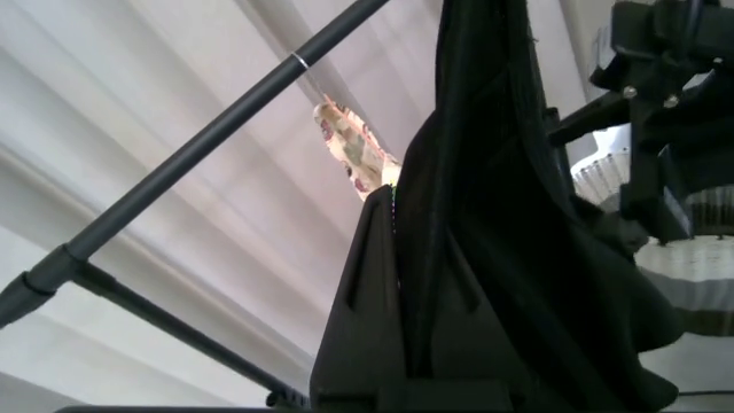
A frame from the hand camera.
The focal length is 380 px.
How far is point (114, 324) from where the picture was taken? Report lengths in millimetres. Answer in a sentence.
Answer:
Point (114, 324) has a depth from the camera of 854 millimetres.
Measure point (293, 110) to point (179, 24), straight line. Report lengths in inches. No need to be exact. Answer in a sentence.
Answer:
The segment joining point (293, 110) and point (179, 24) has a length of 11 inches.
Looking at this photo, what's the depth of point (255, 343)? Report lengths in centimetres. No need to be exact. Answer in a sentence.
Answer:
Point (255, 343) is at a depth of 117 centimetres.
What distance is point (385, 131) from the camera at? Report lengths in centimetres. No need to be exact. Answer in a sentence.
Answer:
Point (385, 131) appears at a camera distance of 103 centimetres.
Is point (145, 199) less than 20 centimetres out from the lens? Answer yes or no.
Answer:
No.
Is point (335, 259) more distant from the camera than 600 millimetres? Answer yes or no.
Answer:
Yes.
